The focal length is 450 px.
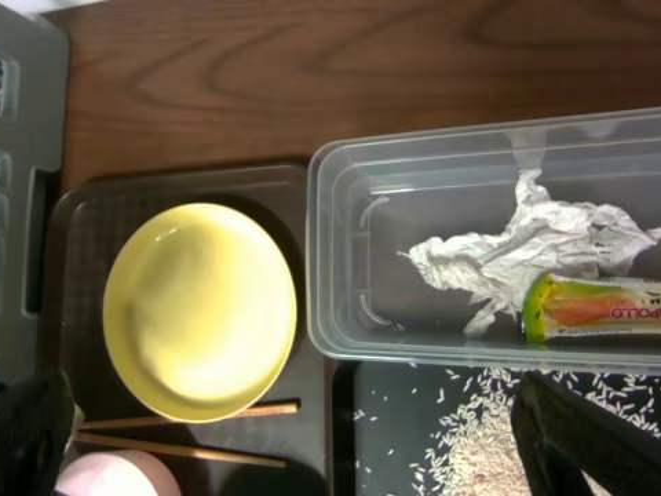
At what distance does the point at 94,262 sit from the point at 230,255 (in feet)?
0.49

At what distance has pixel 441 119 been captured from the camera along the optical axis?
1.214 ft

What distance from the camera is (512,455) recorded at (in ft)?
1.06

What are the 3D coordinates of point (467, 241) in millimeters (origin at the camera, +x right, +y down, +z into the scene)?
(98, -5, 335)

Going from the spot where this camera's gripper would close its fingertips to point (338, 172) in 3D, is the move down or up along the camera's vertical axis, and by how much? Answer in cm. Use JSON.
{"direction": "up", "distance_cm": 8.4}

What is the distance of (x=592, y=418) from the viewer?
0.252 ft

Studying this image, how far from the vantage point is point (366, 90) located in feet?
1.27

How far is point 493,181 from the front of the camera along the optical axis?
33.8cm

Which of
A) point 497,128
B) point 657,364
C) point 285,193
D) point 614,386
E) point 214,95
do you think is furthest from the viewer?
point 214,95

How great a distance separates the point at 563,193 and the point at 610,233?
0.04m

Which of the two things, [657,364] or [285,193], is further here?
[285,193]

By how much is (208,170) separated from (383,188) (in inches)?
6.48

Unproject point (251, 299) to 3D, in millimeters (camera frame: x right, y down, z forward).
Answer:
(-69, 45, 382)

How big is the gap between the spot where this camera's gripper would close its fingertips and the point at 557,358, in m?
0.21

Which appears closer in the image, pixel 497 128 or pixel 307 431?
pixel 497 128

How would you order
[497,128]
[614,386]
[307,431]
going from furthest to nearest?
[307,431] → [614,386] → [497,128]

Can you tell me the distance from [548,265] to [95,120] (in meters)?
0.44

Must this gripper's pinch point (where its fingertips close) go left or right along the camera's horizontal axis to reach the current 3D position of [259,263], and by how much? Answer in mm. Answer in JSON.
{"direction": "left", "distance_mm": 52}

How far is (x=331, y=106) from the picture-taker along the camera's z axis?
1.287ft

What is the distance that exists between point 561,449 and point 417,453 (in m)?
0.28

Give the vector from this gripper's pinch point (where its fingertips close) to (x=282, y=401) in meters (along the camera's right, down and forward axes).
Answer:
(-0.030, 0.092, 0.273)

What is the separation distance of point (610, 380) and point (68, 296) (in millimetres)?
468

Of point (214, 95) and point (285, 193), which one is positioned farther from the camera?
point (214, 95)

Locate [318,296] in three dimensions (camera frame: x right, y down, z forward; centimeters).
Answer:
(-0.8, 3.0, 27.3)

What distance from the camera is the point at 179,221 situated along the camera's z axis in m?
0.40

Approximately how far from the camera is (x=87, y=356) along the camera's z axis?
0.41 meters

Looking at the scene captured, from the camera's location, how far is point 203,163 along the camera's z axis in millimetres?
413
